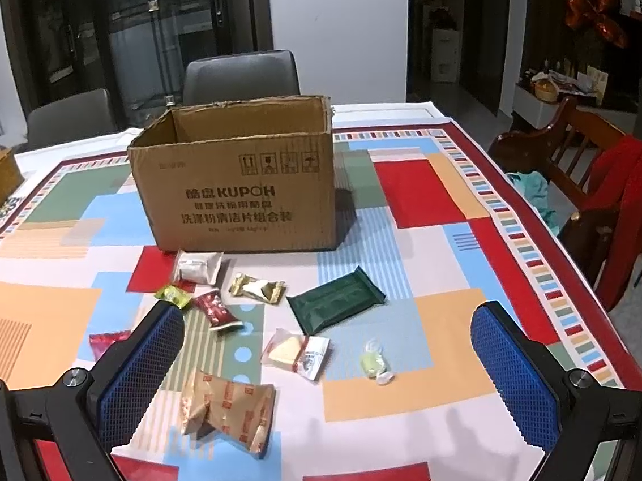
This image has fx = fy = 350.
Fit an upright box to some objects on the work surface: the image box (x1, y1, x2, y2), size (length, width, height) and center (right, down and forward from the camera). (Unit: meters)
- brown paper snack packet: [179, 370, 275, 456], [0.074, 0.056, 0.037], [-0.080, 0.145, 0.259] m
- red candy packet: [192, 289, 243, 331], [0.057, 0.028, 0.020], [-0.107, 0.079, 0.348] m
- white wrapped snack: [172, 251, 224, 285], [0.058, 0.036, 0.027], [-0.145, 0.037, 0.394] m

